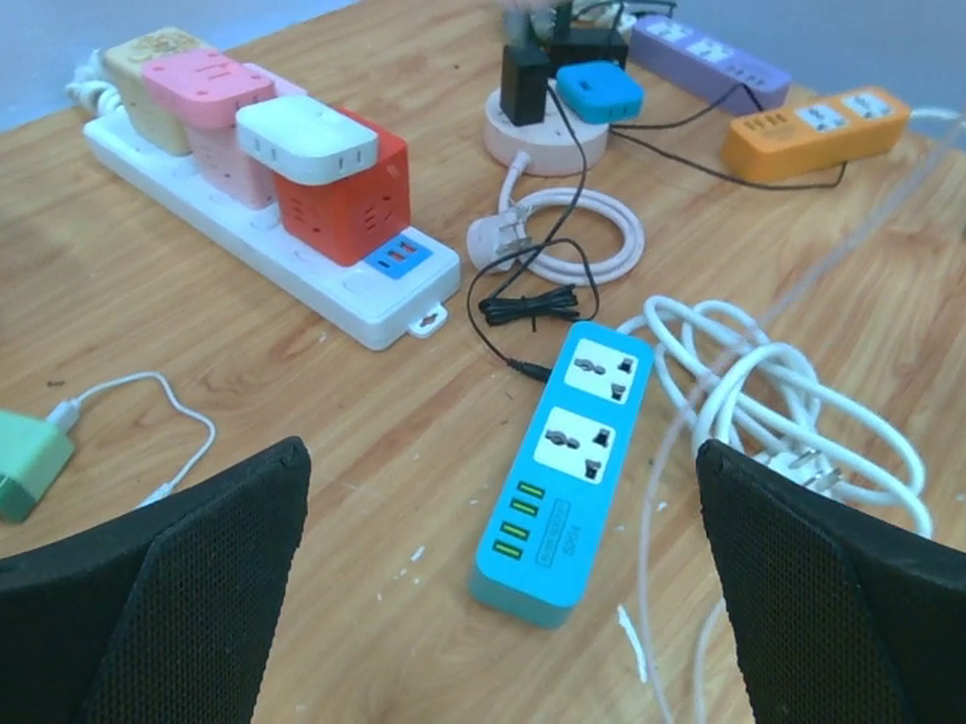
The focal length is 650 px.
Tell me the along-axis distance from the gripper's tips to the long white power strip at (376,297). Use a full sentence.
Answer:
The long white power strip at (376,297) lies ahead of the gripper tips, along the gripper axis, by 0.190 metres.
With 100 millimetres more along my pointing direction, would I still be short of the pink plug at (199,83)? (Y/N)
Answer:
Y
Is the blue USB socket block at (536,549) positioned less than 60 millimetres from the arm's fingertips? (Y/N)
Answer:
N
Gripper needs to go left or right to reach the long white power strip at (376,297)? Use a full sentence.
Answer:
Relative to my fingers, the long white power strip at (376,297) is on my left.
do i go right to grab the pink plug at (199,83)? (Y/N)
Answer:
N
